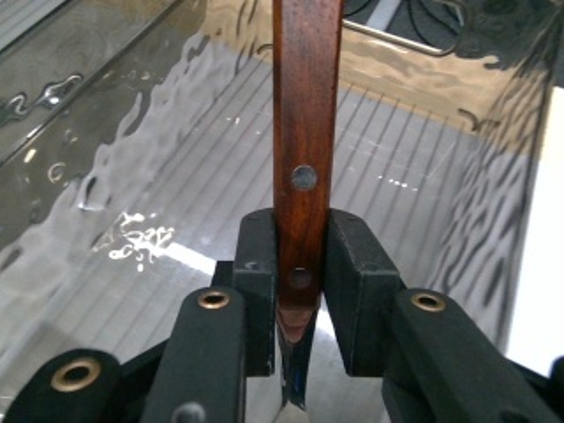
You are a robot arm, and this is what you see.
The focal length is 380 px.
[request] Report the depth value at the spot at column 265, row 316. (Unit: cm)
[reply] approximately 7.3 centimeters
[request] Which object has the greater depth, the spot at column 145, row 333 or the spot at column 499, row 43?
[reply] the spot at column 499, row 43
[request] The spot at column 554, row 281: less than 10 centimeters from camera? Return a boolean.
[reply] false
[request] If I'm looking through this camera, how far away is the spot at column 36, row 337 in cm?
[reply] approximately 16.0 centimeters
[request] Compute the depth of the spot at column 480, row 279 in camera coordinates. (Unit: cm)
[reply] approximately 13.0 centimeters
